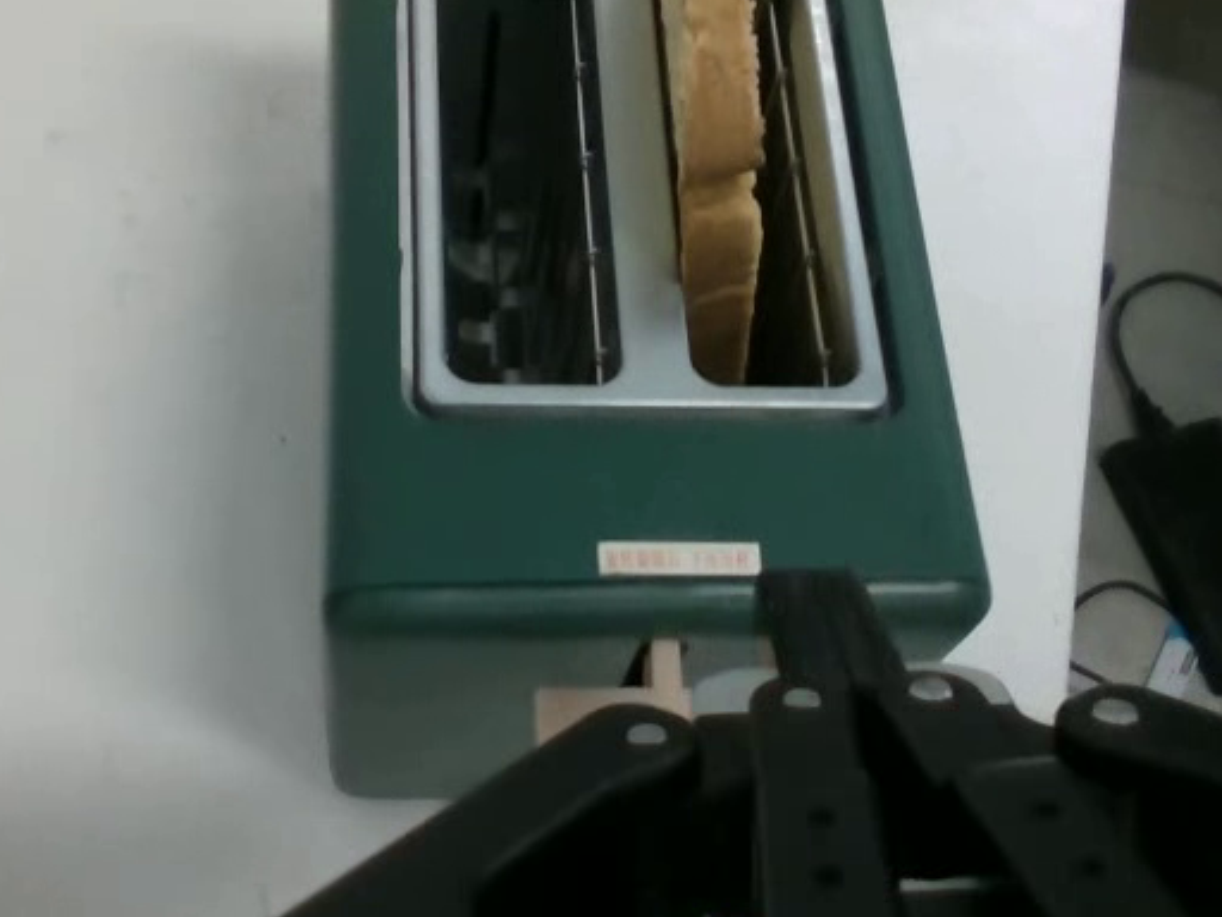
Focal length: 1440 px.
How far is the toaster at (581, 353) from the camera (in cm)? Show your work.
True size ~ 12.1 cm
Opposite edges: (332, 353), (943, 353)
Size in the image = 943 - 332 = 611 px
Depth = focal length * true size / size in the image = 1440 * 12.1 / 611 = 28.5 cm
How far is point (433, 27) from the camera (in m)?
0.307
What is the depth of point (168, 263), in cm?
45.6
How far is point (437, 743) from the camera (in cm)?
33.1
